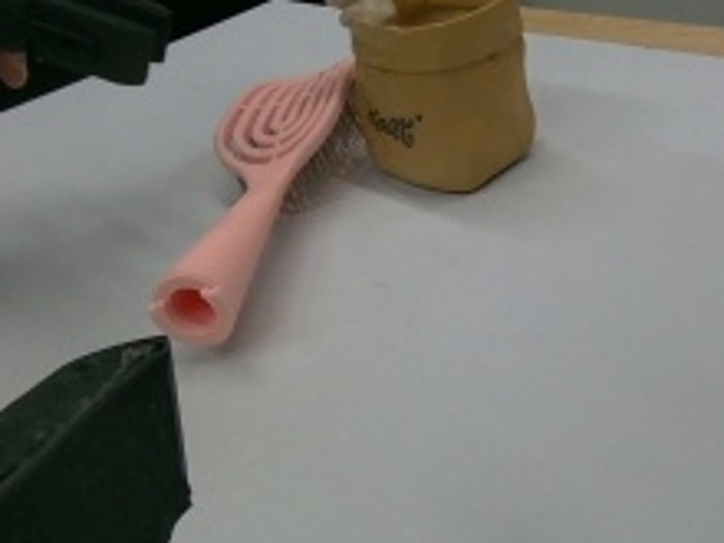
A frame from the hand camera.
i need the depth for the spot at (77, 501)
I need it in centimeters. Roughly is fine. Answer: 7 centimeters
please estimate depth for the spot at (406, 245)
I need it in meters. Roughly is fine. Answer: 0.30 meters
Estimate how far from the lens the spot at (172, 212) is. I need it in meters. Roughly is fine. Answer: 0.38 meters
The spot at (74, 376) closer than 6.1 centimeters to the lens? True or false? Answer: false
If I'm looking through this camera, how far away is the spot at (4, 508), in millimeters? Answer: 64 millimeters
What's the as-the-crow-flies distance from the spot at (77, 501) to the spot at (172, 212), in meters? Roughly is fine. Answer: 0.32 meters
